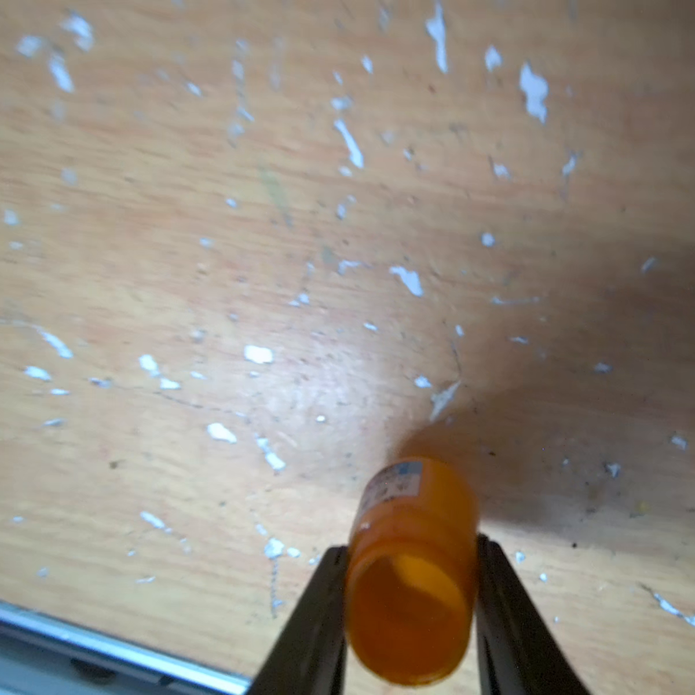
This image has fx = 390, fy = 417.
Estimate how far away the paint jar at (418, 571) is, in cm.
8.1
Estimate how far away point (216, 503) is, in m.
0.131
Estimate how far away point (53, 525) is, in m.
0.145
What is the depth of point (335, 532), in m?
0.127
